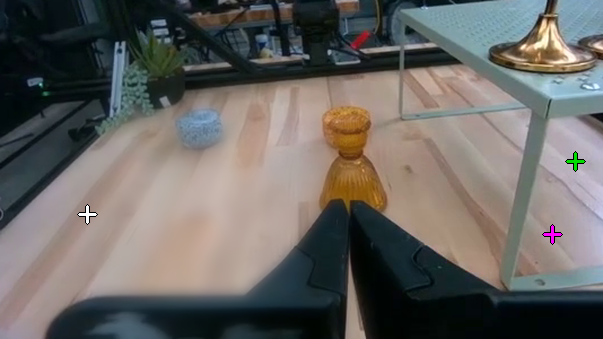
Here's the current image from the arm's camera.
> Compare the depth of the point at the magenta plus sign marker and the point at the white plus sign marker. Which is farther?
The point at the white plus sign marker
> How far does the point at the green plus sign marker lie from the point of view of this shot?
Around 0.401 meters
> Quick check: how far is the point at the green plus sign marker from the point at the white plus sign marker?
Around 0.555 meters
